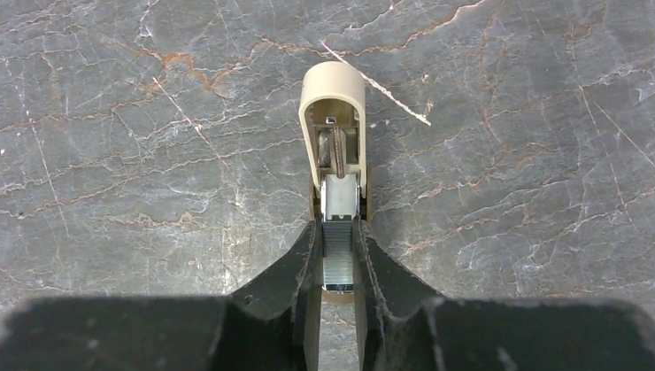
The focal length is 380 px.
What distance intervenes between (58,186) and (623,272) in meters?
0.29

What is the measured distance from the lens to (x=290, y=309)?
66 millimetres

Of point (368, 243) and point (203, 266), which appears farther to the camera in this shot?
point (203, 266)

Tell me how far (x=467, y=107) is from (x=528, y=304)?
0.17m

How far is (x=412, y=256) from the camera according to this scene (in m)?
0.18

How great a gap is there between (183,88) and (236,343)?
185mm

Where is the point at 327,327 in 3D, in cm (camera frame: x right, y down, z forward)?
(0.0, 7.0, 18.8)

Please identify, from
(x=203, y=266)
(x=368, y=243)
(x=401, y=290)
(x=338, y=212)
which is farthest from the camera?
(x=203, y=266)

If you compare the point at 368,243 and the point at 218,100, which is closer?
the point at 368,243

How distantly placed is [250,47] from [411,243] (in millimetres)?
128

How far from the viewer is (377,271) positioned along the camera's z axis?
3.66 inches

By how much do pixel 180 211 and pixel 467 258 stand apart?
0.477 feet

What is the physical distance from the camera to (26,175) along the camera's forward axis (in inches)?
8.15

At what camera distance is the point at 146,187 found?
20.0cm

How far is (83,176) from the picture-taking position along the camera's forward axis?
0.668ft

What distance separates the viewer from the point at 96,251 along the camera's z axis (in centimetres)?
20.2

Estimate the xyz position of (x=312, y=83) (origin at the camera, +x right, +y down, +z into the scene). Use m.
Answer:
(-0.005, -0.033, 0.124)

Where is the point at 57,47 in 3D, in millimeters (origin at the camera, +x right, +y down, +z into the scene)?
(-143, -73, 207)

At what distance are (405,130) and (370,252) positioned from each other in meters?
0.10

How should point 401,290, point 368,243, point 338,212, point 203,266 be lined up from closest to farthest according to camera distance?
point 401,290
point 368,243
point 338,212
point 203,266

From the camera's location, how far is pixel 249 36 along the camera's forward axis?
19.7 centimetres

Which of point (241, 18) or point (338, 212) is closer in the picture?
point (338, 212)

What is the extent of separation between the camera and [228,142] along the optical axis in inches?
7.72
